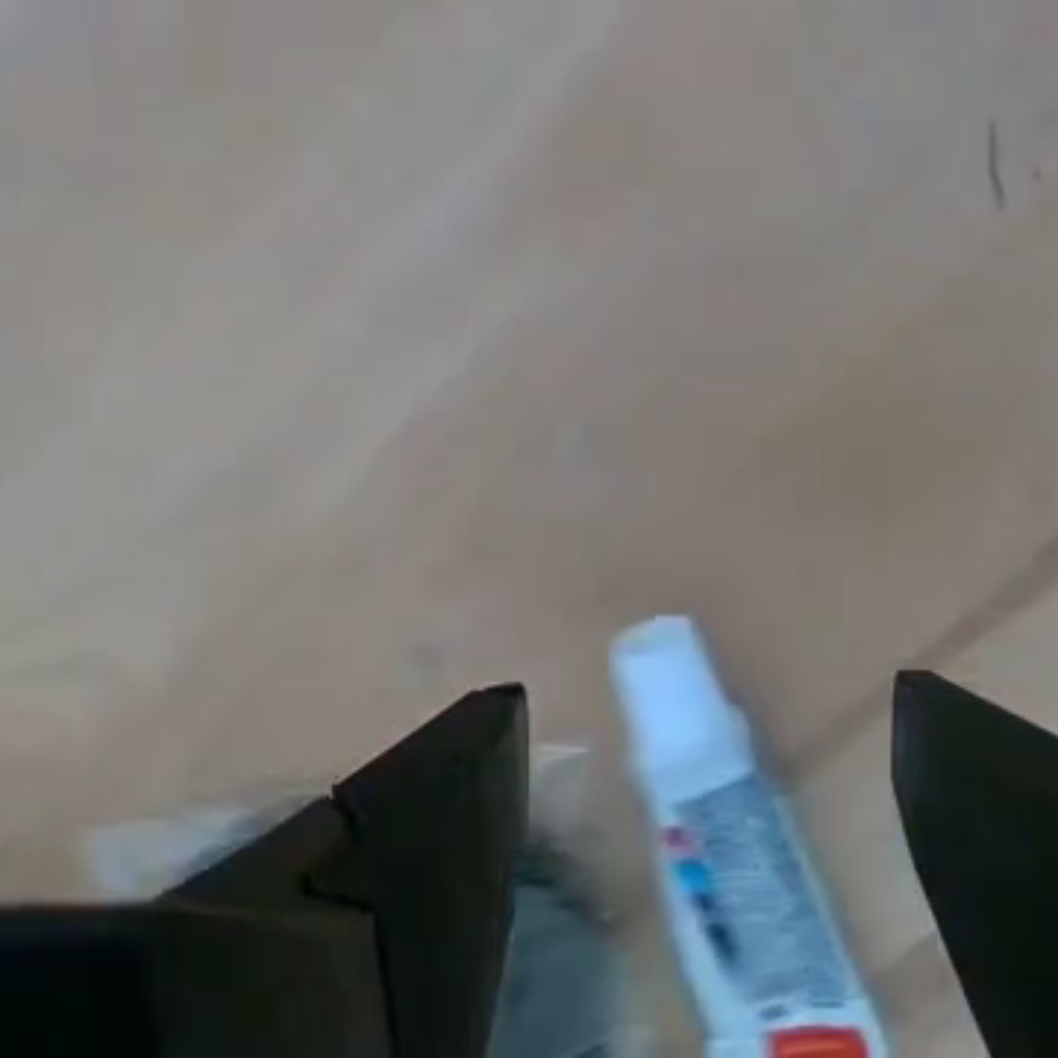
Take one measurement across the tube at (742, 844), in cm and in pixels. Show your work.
Actual span ~ 2.7 cm
Edges: (658, 869), (796, 829)
Span in the image = sqrt((796 - 658)**2 + (869 - 829)**2) = 144 px
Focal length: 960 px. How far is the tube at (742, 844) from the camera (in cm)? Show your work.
Depth = focal length * actual span / span in the image = 960 * 2.7 / 144 = 18.0 cm
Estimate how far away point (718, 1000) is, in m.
0.190
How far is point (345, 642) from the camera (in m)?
0.183
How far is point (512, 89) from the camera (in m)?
0.155
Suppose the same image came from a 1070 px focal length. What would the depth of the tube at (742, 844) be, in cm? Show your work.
Depth = focal length * actual span / span in the image = 1070 * 2.7 / 144 = 20.1 cm
